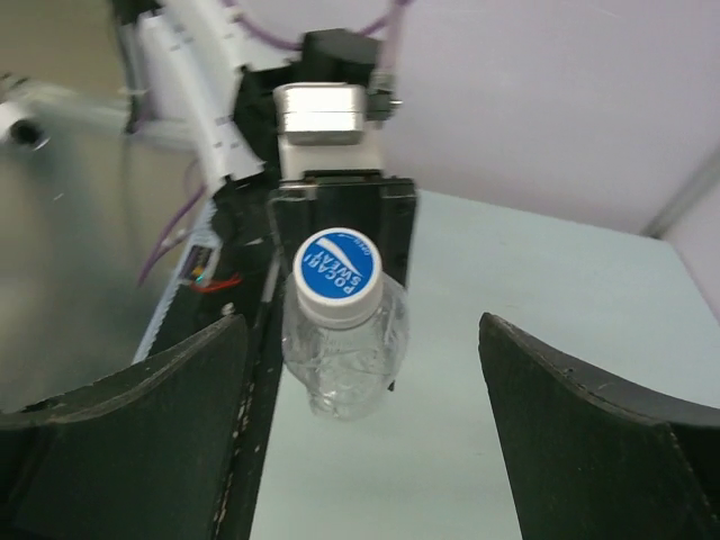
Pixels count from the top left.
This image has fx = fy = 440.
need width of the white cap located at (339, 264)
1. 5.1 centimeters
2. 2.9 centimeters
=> 2
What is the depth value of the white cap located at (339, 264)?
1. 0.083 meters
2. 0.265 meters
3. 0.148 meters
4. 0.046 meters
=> 3
